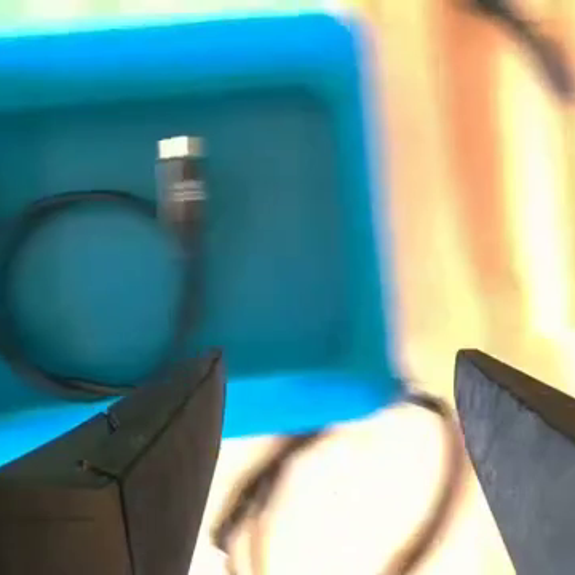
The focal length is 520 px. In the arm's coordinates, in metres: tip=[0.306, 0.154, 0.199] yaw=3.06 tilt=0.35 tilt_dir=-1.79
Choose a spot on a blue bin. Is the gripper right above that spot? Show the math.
Blue bin: at (107, 47)
Going straight down, the gripper lands at: (304, 324)
Gap right in the picture ≈ -0.092 m
Gap up in the picture ≈ 0.130 m
Picture right, in the arm's axes = (cos(yaw), sin(yaw)) = (cos(3.06), sin(3.06)) = (-0.997, 0.082)
Picture up, in the arm's axes = (-sin(yaw), cos(yaw)) = (-0.082, -0.997)
Move = gap right * picture right + gap up * picture up = -0.092 * (-0.997, 0.082) + 0.130 * (-0.082, -0.997) = (0.081, -0.137) m
Target = tip + move = (0.306, 0.154) + (0.081, -0.137) = (0.387, 0.017) m
Length of the move = sqrt(0.081^2 + (-0.137)^2) = 0.159 m
Lined up (within 0.02 m)? 0.159 >= 0.02, so no
